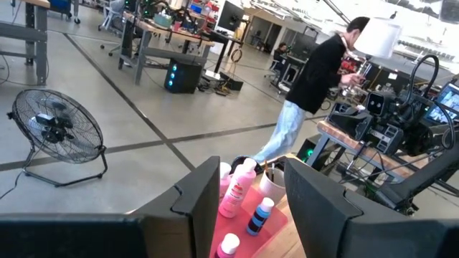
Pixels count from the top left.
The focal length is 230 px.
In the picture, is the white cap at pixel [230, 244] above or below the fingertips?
In the picture, the white cap at pixel [230, 244] is below the fingertips.
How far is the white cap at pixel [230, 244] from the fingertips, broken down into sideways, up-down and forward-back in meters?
Move 0.012 metres to the left, 0.263 metres down and 0.211 metres forward.
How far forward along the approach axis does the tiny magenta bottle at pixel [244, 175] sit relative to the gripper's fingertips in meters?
About 0.368 metres, forward only.
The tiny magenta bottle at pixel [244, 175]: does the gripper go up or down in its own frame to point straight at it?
In the tool frame, pointing straight at the tiny magenta bottle at pixel [244, 175] requires the gripper to move down.
